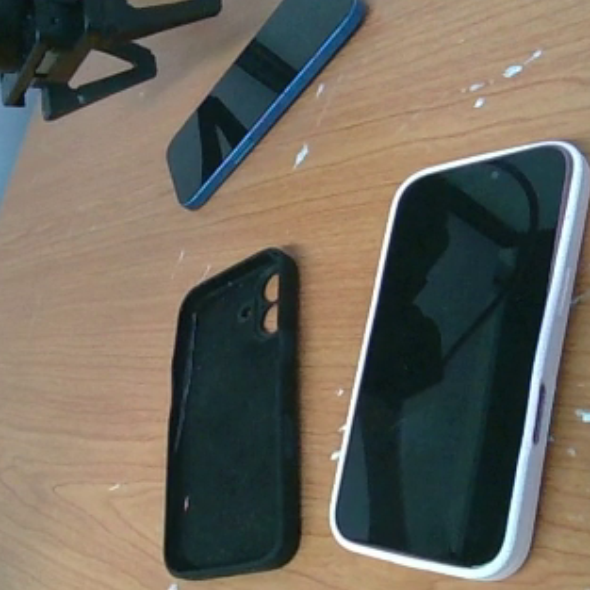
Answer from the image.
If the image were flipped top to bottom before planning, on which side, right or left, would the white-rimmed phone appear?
Right.
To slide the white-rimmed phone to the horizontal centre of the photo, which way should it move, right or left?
Left.
